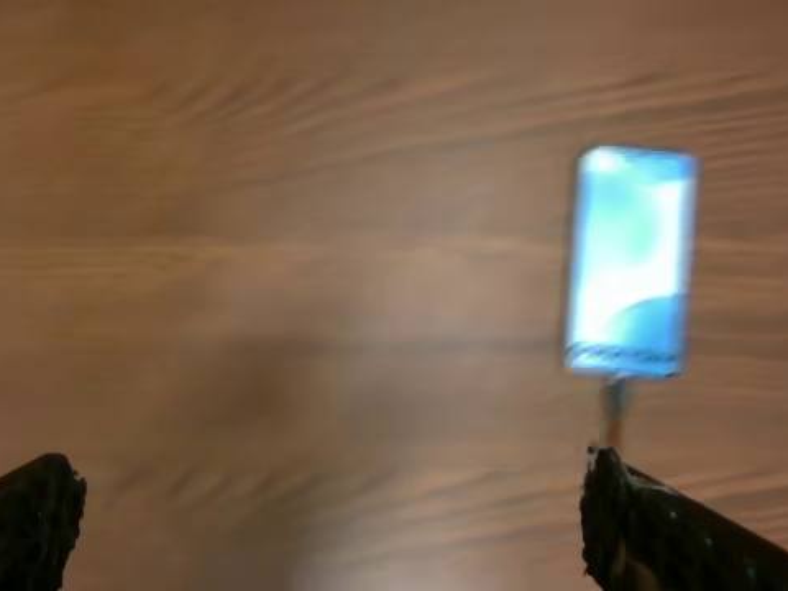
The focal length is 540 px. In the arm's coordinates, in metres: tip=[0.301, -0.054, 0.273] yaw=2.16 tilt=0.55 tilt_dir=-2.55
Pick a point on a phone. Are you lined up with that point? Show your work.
Phone: pixel (627, 265)
Going straight down, the gripper lands at: (338, 383)
Offset right in the image ≈ 0.204 m
Offset up in the image ≈ 0.084 m
Image right, in the arm's axes = (cos(yaw), sin(yaw)) = (cos(2.16), sin(2.16)) = (-0.556, 0.831)
Image up, in the arm's axes = (-sin(yaw), cos(yaw)) = (-0.831, -0.556)
Move = offset right × image right + offset up × image up = 0.204 × (-0.556, 0.831) + 0.084 × (-0.831, -0.556) = (-0.183, 0.123) m
Target = tip + move = (0.301, -0.054) + (-0.183, 0.123) = (0.118, 0.069) m
Distance to move = √((-0.183)² + 0.123²) = 0.220 m
Lined up (within 0.02 m)? 0.220 ≥ 0.02, so no
